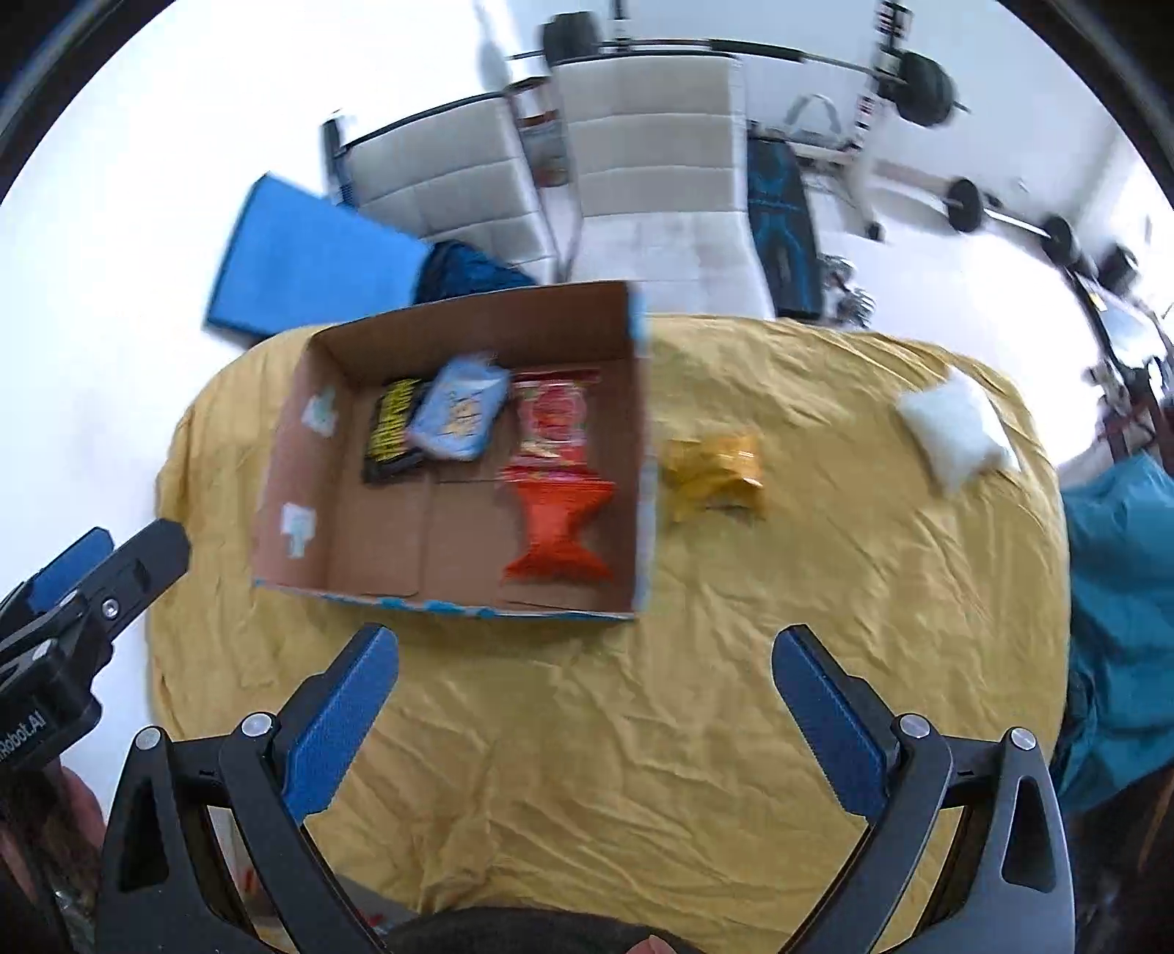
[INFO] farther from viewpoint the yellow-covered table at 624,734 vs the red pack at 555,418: red pack
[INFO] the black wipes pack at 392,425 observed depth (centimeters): 41.4
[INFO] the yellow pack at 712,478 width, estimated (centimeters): 8.5
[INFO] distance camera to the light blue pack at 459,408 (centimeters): 38.0
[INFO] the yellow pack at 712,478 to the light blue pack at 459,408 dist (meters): 0.219
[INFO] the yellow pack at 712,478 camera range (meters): 0.346
